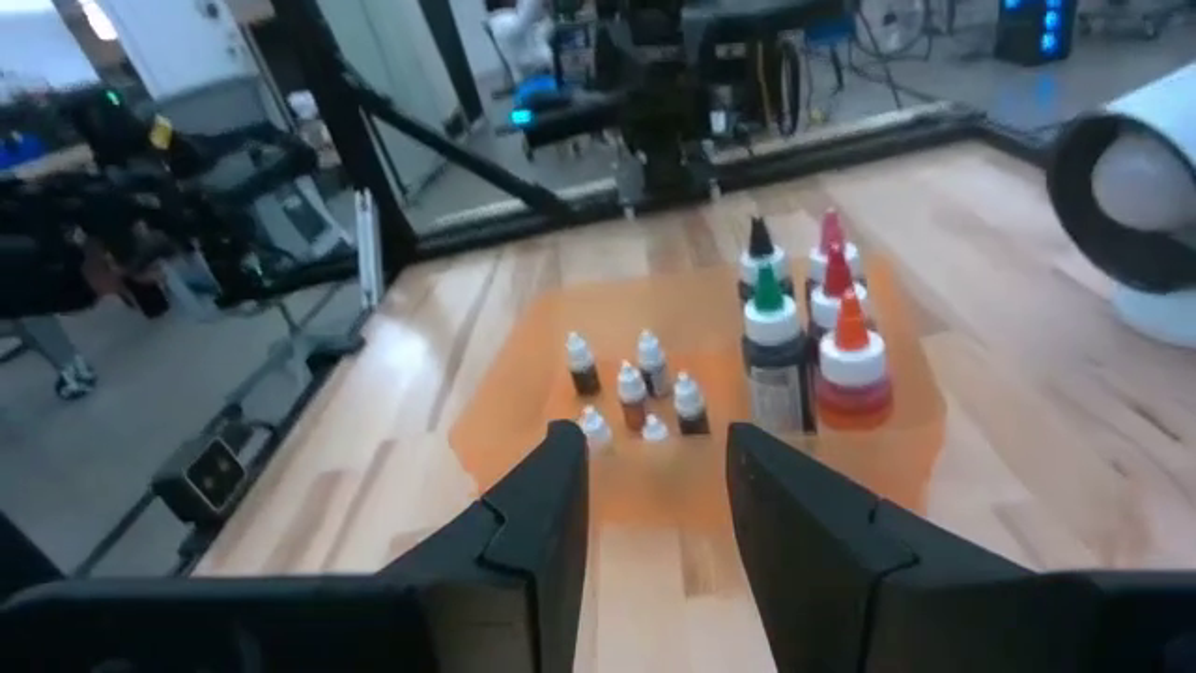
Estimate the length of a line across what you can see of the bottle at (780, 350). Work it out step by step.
Real size ≈ 3.2 cm
Edges: (742, 353), (806, 348)
Size in pixels = √((806 − 742)² + (353 − 348)²) = 64 px
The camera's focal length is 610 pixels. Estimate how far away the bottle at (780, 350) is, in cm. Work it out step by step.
Distance = focal length × real size / size in pixels = 610 × 3.2 / 64 = 30.5 cm
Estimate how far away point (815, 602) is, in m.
0.071
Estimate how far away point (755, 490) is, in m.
0.089
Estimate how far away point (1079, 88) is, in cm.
319.4
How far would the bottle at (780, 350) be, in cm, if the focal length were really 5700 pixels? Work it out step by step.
Distance = focal length × real size / size in pixels = 5700 × 3.2 / 64 = 285.0 cm
